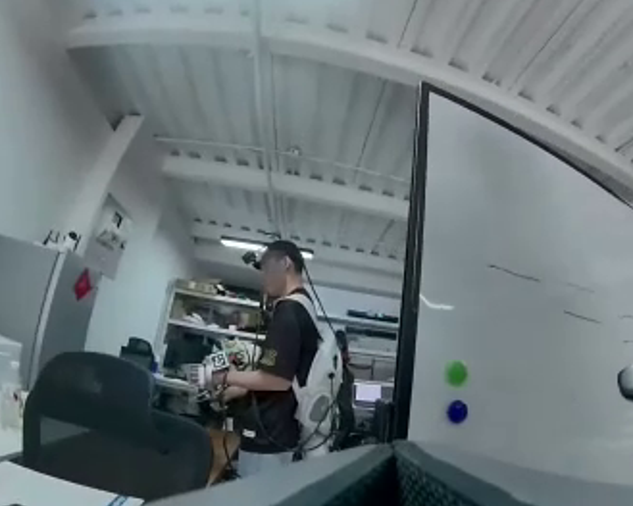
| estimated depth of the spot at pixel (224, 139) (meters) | 2.85 |
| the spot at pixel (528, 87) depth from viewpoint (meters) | 1.55 |
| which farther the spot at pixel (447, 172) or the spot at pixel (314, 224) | spot at pixel (314, 224) |
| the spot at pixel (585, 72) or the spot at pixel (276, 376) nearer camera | spot at pixel (276, 376) |
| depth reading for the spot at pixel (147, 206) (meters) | 2.98 |
